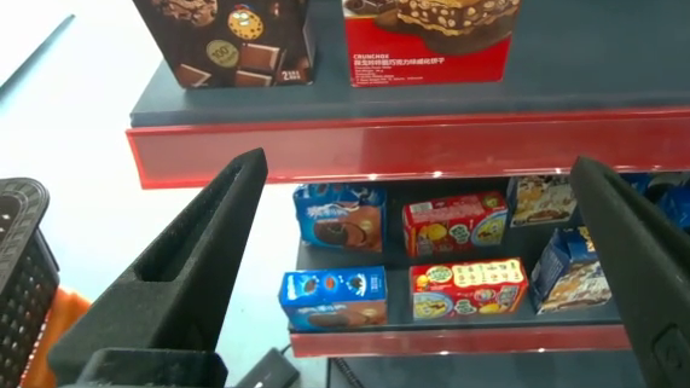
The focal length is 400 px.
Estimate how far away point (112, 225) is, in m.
1.352
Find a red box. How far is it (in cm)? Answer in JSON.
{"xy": [452, 224], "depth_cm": 57.6}
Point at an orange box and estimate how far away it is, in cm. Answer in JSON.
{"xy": [465, 288], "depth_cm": 50.3}
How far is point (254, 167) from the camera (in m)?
0.116
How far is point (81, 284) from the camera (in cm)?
122.8
